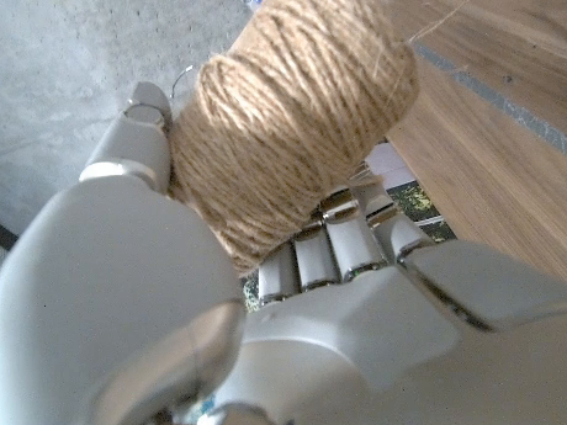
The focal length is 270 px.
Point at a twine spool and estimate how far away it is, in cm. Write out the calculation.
Position in the image: (302, 97)
Edge pixels: (220, 56), (352, 173)
Span in the image = √((352 − 220)² + (173 − 56)²) = 176 px
Real span ≈ 5.8 cm
Distance = focal length × real span / span in the image = 270 × 5.8 / 176 = 8.9 cm
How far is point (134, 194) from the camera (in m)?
0.060
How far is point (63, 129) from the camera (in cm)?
96.5
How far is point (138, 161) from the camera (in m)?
0.078
